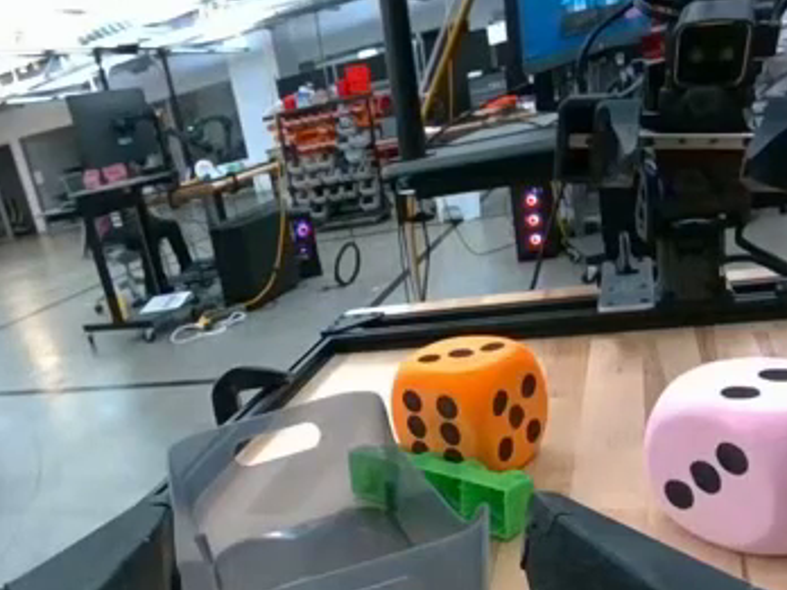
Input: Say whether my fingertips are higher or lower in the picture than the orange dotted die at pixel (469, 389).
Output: The fingertips are lower in the picture.
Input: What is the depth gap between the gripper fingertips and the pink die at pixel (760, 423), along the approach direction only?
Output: 221 mm forward.
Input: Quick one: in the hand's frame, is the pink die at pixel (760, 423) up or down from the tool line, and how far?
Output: The up/down move of the end effector in its own frame that lines it up with the pink die at pixel (760, 423) is 74 mm down.
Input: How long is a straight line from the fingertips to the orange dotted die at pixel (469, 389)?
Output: About 377 mm from the orange dotted die at pixel (469, 389).
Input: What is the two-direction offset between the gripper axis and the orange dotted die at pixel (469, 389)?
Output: The alignment correction needed for the orange dotted die at pixel (469, 389) in the end effector's frame is 105 mm right and 101 mm down.
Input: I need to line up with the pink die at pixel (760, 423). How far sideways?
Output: For the pink die at pixel (760, 423): 212 mm right.
